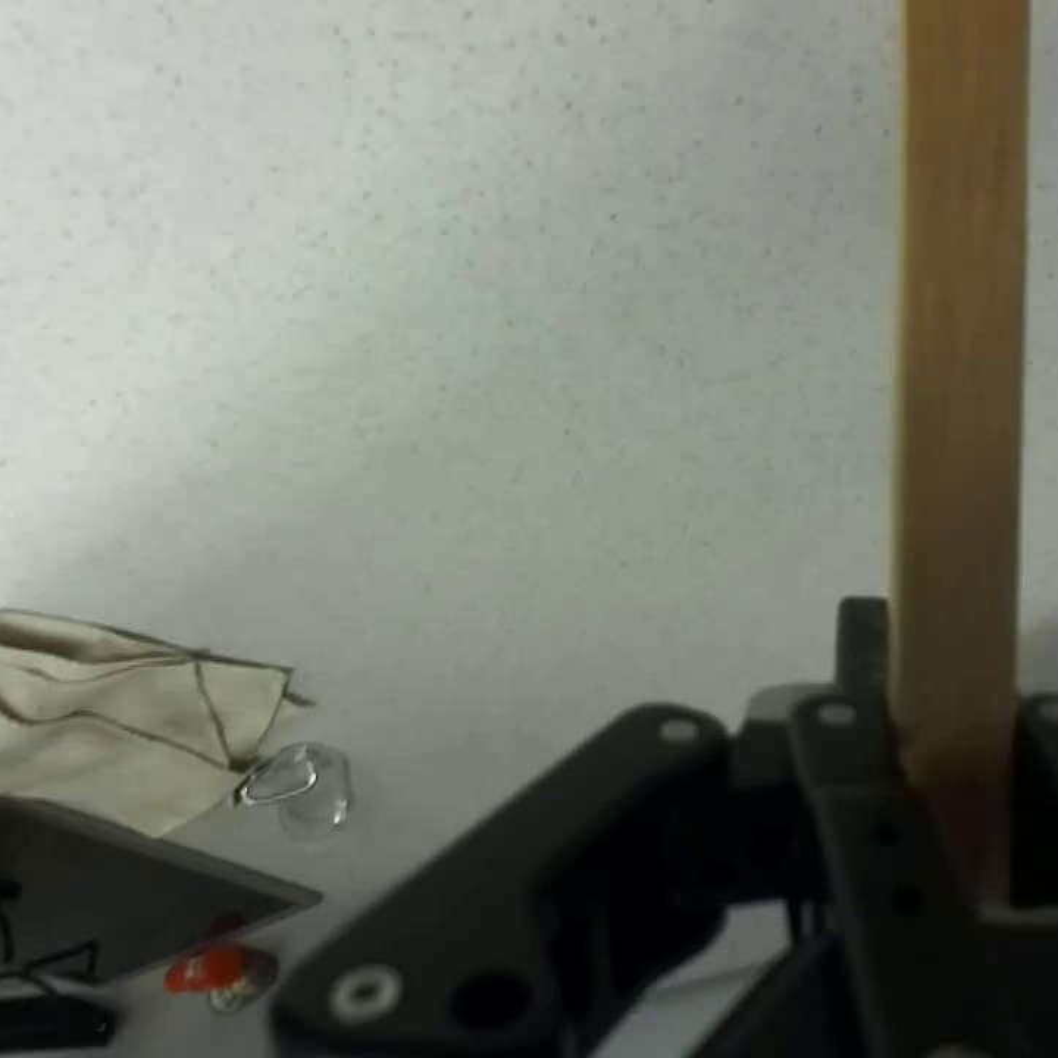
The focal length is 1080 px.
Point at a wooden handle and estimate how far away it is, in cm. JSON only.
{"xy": [951, 313], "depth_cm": 11.3}
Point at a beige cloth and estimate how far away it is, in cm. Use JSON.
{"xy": [102, 722], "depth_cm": 54.6}
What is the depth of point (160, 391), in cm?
38.6
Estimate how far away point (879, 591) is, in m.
0.487
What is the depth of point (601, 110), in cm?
30.2
